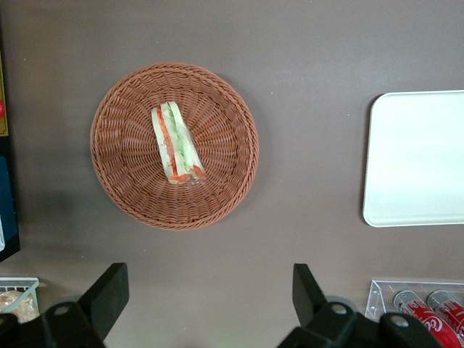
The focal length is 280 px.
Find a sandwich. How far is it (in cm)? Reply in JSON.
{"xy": [176, 143], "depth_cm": 44.6}
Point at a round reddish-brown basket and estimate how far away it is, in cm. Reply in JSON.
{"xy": [124, 182], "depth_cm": 53.2}
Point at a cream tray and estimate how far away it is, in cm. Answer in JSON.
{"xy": [417, 156], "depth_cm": 54.6}
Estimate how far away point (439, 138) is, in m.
0.538
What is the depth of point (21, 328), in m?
0.101
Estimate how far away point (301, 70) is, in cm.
50.9
